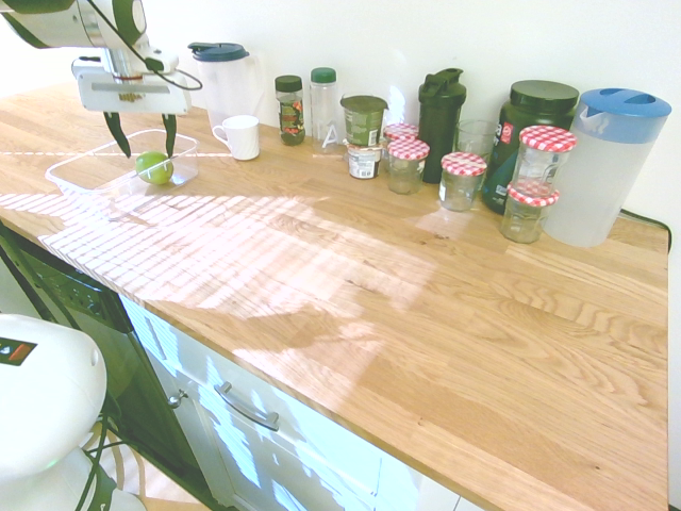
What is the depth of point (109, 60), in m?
0.729
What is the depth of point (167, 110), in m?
0.807
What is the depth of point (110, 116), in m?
0.816
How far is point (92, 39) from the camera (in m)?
0.636
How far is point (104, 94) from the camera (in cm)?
78.5
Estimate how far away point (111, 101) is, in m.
0.793
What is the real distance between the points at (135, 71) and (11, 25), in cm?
18.4
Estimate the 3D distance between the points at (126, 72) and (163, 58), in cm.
7.0
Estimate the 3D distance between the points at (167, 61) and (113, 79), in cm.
11.1
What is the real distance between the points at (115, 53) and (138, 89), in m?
0.074
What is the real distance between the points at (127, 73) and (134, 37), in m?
0.114
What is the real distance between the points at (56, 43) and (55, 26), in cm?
3.1
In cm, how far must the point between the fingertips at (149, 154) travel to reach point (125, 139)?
5.2
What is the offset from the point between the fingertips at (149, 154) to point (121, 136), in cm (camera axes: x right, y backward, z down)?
-3.9, 3.5, -2.8
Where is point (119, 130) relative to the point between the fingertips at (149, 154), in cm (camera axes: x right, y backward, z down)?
-4.0, 4.3, -3.8
